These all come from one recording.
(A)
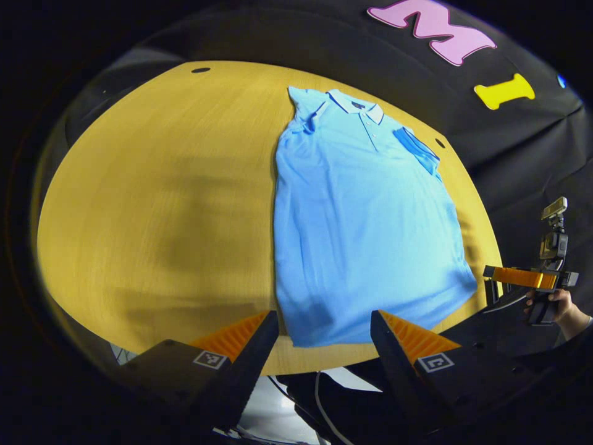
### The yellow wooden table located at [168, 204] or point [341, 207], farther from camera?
point [341, 207]

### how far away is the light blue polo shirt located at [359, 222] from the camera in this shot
9.6 inches

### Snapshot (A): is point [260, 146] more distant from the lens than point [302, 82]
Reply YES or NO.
NO

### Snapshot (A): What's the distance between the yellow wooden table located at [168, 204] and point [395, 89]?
28.0 inches

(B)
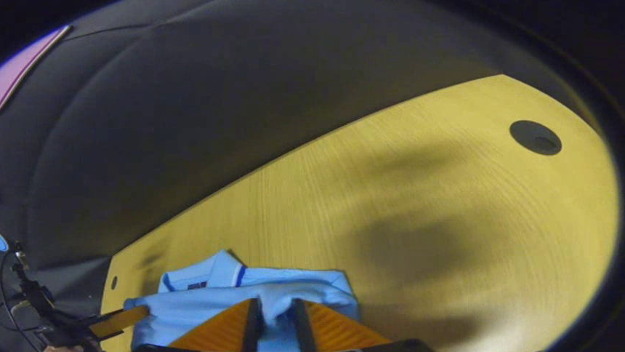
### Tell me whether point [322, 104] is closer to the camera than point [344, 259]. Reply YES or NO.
NO

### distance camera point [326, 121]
11.0 inches

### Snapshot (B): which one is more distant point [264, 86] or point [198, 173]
point [198, 173]

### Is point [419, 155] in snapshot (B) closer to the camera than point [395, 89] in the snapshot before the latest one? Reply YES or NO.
YES

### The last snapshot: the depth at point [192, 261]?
11.5 inches

